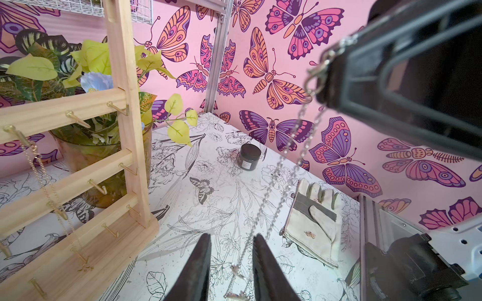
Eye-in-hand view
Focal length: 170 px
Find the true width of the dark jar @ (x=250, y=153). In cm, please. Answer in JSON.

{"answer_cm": 6.7}

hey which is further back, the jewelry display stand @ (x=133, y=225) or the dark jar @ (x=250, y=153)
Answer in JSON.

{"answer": "dark jar"}

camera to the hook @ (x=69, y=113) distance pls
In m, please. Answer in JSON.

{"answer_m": 0.165}

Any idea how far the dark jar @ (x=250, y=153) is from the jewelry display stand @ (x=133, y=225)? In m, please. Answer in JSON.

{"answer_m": 0.360}

